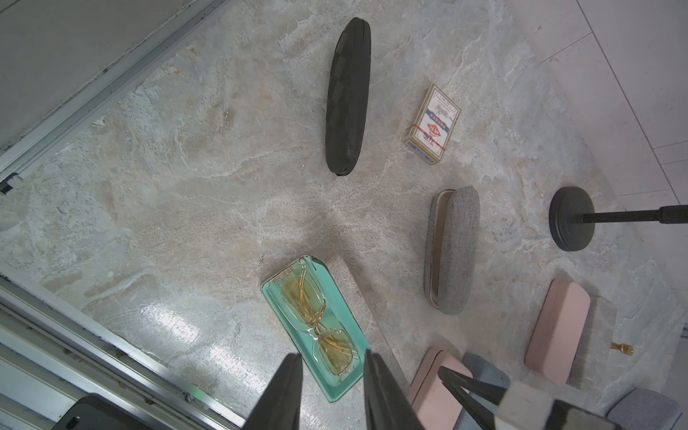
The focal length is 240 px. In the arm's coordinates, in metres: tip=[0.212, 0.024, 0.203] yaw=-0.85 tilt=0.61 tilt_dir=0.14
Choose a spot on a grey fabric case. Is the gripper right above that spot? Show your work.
Grey fabric case: at (453, 249)
Spot straight below the gripper: (274, 279)
Error right in the image ≈ 0.219 m
Error up in the image ≈ 0.027 m
Image right, in the arm's axes = (cos(yaw), sin(yaw)) = (cos(-0.85), sin(-0.85)) = (0.660, -0.751)
Image up, in the arm's axes = (-sin(yaw), cos(yaw)) = (0.751, 0.660)
Move = error right × image right + error up × image up = 0.219 × (0.660, -0.751) + 0.027 × (0.751, 0.660) = (0.165, -0.147) m
New position = tip + move = (0.212, 0.024) + (0.165, -0.147) = (0.377, -0.123) m
Distance to move = √(0.165² + (-0.147)²) = 0.221 m
Lined up (within 0.02 m)? 0.221 ≥ 0.02, so no
